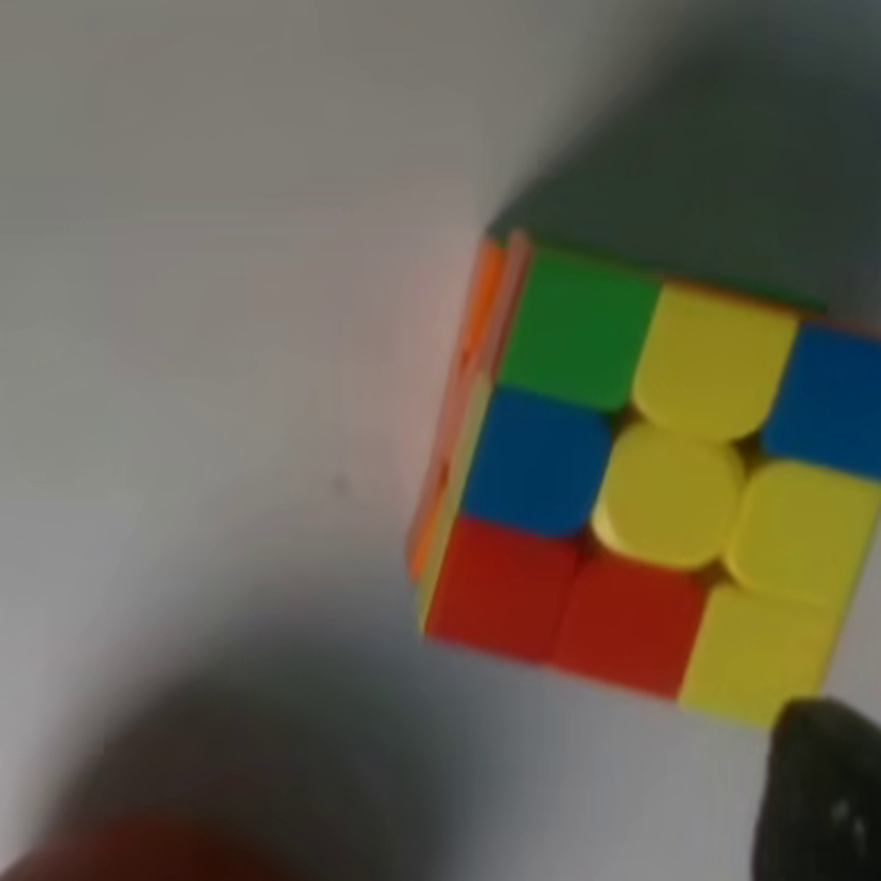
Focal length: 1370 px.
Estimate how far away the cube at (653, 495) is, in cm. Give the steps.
True size ≈ 5.8 cm
Edges: (603, 680), (710, 288)
Size in the image = √((710 - 603)² + (680 - 288)²) = 406 px
Distance from the camera = focal length · true size / size in the image = 1370 · 5.8 / 406 = 19.6 cm
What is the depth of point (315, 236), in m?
0.246
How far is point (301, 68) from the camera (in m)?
0.242
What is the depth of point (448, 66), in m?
0.240
